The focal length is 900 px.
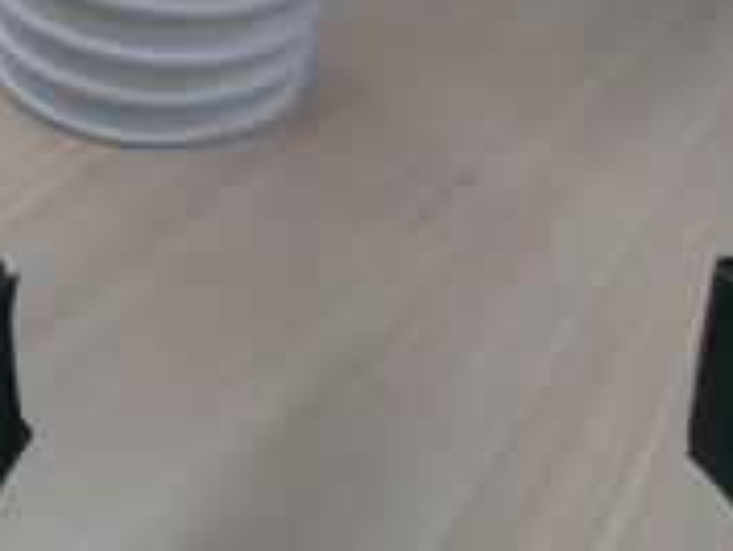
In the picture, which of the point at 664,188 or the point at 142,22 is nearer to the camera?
the point at 142,22

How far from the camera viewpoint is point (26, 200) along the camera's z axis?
0.625ft

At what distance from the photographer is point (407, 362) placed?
18.7 cm

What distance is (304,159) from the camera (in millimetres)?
223

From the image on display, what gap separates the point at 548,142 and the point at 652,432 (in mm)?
93

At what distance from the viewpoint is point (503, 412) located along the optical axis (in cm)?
18.5

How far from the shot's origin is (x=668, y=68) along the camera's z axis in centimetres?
29.6

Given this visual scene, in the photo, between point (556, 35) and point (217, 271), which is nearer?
point (217, 271)

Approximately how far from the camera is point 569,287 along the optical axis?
215mm

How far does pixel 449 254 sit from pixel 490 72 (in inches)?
3.26

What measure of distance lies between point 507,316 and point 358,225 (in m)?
0.04

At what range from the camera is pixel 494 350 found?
0.20 m

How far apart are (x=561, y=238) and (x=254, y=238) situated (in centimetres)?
7.6

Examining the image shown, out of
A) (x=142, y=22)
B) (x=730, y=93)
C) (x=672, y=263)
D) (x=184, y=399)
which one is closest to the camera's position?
(x=184, y=399)

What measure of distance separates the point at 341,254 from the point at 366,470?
5.4 cm

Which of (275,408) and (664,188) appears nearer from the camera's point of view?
(275,408)

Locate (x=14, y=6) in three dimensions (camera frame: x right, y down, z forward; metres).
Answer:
(-0.079, -0.061, 0.193)

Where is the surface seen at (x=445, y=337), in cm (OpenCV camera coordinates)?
(1.6, 1.3, 19.4)

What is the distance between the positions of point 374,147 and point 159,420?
0.329 ft

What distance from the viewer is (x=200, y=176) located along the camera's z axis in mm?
210

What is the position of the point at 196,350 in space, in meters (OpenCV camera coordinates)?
(-0.034, 0.015, 0.176)

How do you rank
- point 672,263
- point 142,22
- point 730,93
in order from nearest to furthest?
point 142,22 → point 672,263 → point 730,93

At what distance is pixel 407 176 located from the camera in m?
0.23
